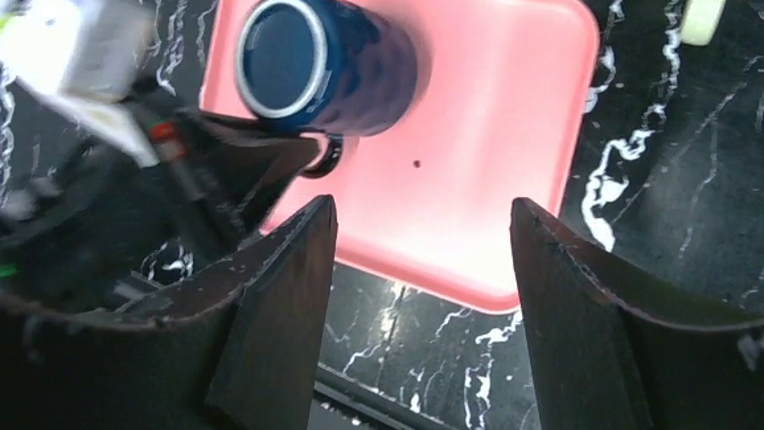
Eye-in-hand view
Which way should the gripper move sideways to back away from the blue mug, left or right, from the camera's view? right
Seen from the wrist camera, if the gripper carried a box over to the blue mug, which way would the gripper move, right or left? left
